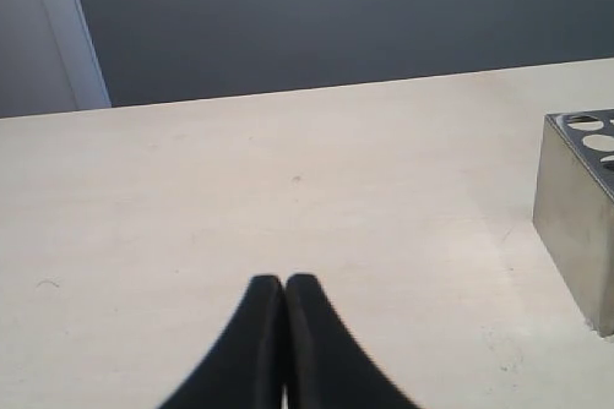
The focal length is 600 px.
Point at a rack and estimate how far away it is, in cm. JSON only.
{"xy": [579, 212], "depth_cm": 36.1}
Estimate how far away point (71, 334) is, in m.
0.399
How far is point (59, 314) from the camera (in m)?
0.419
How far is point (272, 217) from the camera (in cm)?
48.9
